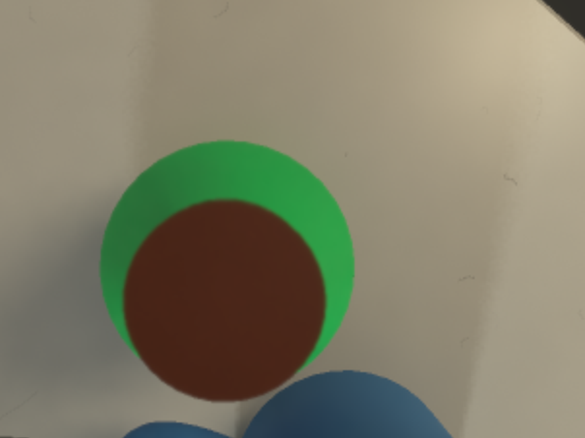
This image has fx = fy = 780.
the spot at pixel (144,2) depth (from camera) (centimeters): 24.2
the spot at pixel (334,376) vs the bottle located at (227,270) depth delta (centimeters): 13.3
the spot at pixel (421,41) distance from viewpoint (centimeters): 24.9
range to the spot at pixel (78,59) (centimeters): 24.2
